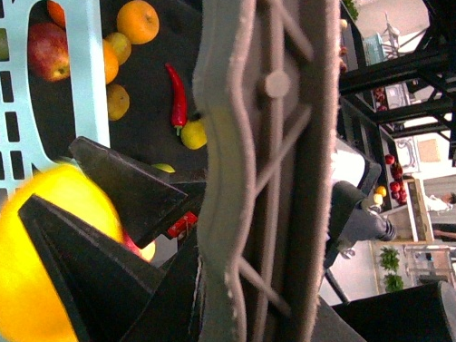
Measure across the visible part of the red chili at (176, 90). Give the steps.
Physical span ~ 13.5 cm
Edge pixels: (174, 68), (180, 127)
Span in pixels = sqrt((180 - 174)**2 + (127 - 68)**2) = 59 px
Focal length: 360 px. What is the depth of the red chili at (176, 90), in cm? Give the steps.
Depth = focal length * physical span / span in pixels = 360 * 13.5 / 59 = 82.4 cm
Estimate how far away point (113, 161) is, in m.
0.188
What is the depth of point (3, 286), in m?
0.133
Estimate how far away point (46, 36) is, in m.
0.500
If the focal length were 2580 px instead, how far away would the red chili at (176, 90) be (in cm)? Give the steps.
Depth = focal length * physical span / span in pixels = 2580 * 13.5 / 59 = 590.3 cm
